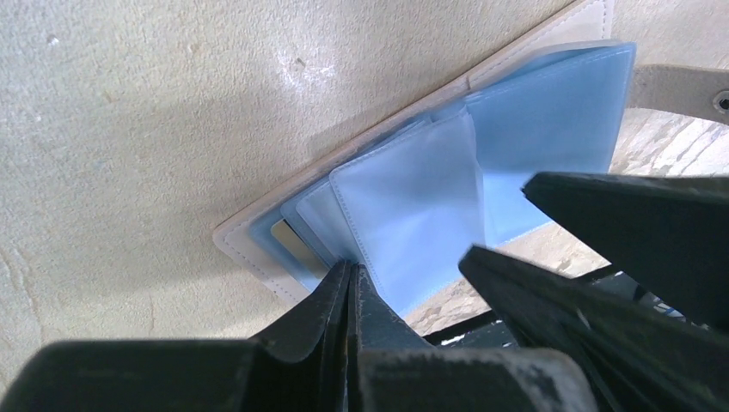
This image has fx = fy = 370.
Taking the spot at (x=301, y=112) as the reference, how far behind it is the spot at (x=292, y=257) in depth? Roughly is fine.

3 centimetres

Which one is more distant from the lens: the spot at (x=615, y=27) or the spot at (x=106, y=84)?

the spot at (x=615, y=27)

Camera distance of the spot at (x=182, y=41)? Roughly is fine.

9 centimetres

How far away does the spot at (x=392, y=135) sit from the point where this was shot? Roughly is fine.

13 centimetres

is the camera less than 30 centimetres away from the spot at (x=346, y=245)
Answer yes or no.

yes

